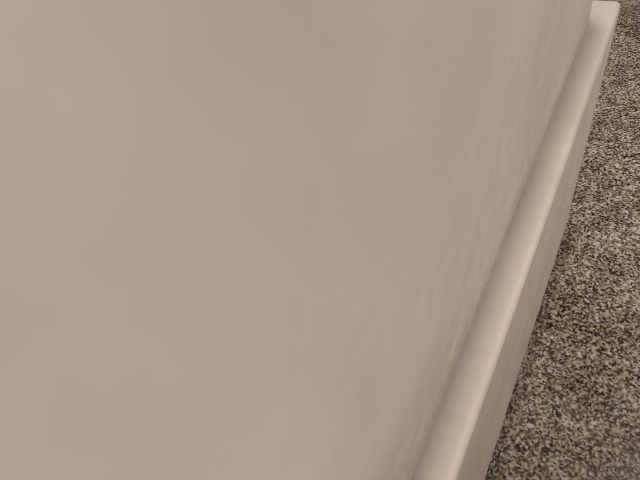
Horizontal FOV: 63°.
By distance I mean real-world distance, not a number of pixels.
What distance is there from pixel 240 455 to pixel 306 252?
0.077m

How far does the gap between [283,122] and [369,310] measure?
0.142m

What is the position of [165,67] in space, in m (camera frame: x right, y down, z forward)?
(-0.033, -0.037, 0.111)

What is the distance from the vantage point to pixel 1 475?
0.102 m

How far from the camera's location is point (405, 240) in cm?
29.6

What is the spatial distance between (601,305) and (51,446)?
138.8cm

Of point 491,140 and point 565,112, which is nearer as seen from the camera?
point 491,140

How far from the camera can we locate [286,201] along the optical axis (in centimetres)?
17.0

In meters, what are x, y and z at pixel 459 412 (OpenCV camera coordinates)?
(0.150, 0.185, 0.559)

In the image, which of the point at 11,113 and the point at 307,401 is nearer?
the point at 11,113

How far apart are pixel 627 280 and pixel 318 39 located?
1382 millimetres

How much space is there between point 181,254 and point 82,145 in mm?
41

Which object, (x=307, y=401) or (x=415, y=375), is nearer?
(x=307, y=401)

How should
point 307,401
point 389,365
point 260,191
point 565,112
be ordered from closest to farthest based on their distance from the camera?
point 260,191 < point 307,401 < point 389,365 < point 565,112

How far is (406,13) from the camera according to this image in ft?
0.703

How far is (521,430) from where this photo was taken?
1148 millimetres

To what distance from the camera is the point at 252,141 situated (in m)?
0.145

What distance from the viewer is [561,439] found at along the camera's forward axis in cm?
112.0

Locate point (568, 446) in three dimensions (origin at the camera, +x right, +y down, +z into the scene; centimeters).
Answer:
(52.9, 44.0, 110.9)

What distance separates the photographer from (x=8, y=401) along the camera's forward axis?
0.325 ft

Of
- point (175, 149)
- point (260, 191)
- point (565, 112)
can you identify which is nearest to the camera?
point (175, 149)

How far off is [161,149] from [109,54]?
0.024m

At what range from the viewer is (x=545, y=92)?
2.132 feet
